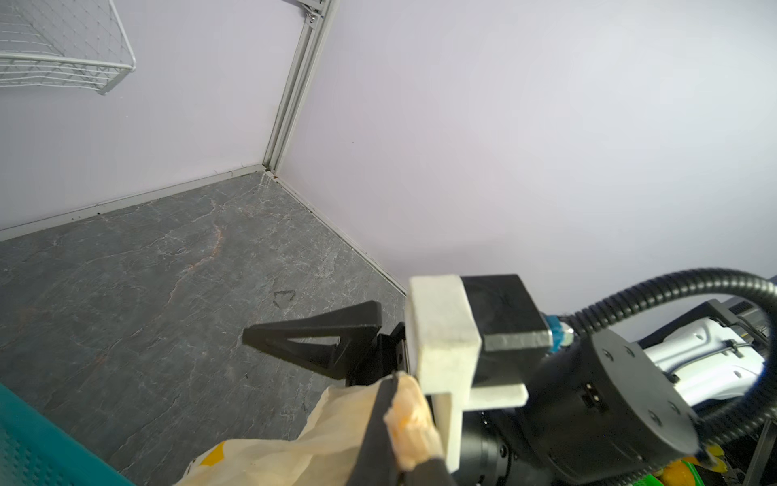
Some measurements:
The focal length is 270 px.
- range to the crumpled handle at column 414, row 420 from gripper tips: 1 in
